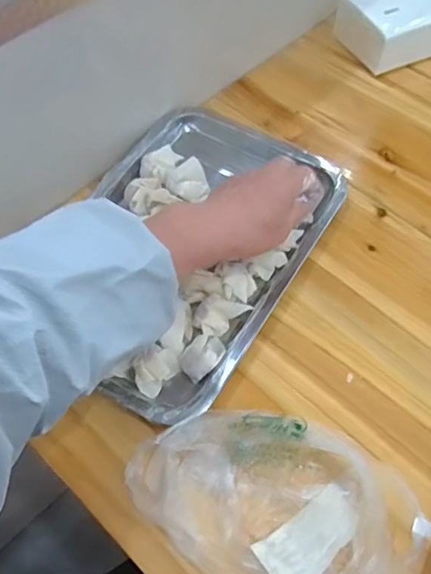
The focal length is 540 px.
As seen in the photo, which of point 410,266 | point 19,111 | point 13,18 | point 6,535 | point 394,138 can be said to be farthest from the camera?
point 6,535

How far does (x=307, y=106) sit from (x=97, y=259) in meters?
0.38

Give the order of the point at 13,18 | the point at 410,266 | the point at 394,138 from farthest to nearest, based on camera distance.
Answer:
the point at 394,138 → the point at 410,266 → the point at 13,18

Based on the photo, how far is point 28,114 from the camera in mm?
451

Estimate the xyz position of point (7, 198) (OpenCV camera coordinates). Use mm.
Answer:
(-187, -79, 491)

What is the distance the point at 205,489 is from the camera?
38.5 cm

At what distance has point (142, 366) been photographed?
42.5 centimetres

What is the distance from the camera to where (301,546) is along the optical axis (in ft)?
1.22

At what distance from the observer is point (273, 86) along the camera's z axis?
2.042 feet

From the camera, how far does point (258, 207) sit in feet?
1.40

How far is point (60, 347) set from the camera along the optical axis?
1.007ft

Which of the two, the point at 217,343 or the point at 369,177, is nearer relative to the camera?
the point at 217,343

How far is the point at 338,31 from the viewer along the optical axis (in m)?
0.65

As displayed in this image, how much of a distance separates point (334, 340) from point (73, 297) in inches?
9.40

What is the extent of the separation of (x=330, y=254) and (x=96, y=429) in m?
0.26

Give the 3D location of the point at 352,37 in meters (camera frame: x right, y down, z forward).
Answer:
(0.157, -0.286, 0.637)

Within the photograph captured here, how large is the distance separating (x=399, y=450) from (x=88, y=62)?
1.305ft

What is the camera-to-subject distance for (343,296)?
47.9cm

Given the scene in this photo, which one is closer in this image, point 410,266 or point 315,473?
point 315,473

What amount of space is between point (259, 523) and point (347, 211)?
297 mm

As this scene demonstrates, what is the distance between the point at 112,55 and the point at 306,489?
0.38m

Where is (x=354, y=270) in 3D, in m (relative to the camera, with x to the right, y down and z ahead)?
(0.126, -0.015, 0.494)

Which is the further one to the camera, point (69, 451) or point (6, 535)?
point (6, 535)
